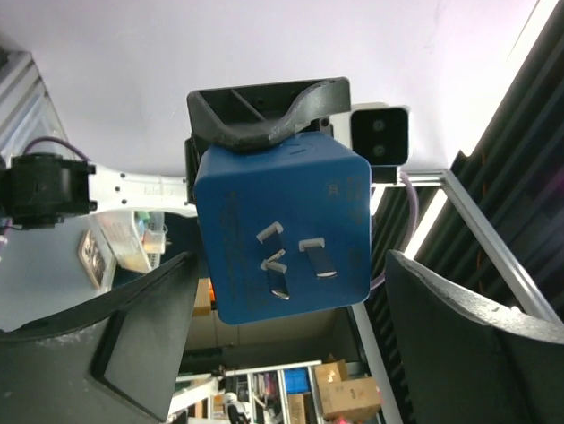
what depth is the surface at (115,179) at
468 millimetres.

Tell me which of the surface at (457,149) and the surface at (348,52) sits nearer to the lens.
The surface at (348,52).

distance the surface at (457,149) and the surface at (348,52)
428 millimetres.

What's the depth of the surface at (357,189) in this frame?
123 millimetres.

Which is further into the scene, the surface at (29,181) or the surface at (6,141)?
The surface at (6,141).

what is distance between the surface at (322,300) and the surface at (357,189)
46 millimetres.

